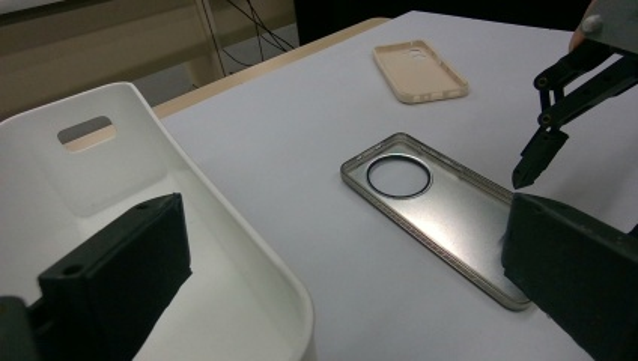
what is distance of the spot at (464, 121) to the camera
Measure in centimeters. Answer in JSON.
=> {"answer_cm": 34.0}
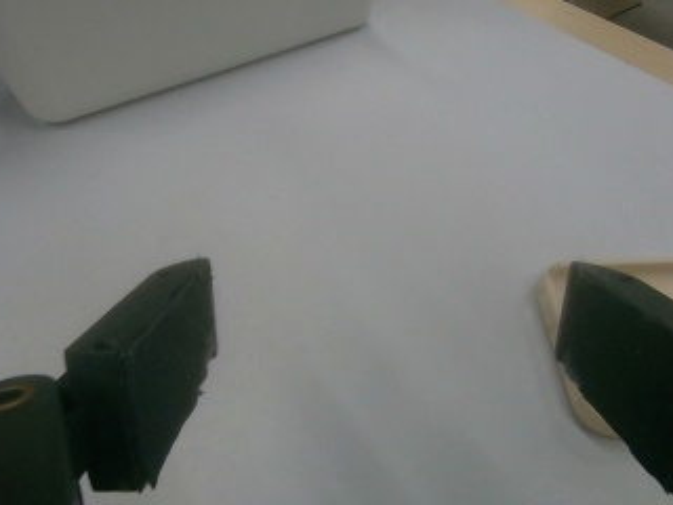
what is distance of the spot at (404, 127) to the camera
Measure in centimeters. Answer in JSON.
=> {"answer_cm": 29.2}
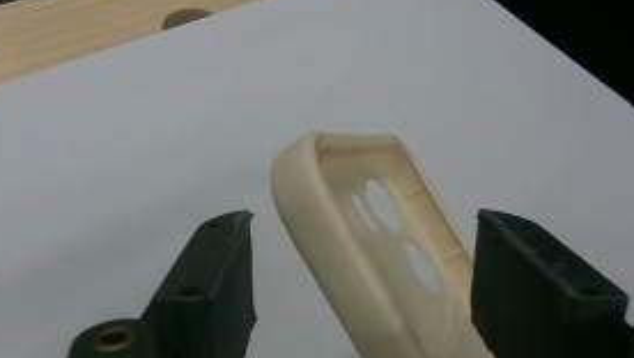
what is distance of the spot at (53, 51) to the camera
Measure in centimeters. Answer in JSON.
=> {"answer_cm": 35.1}
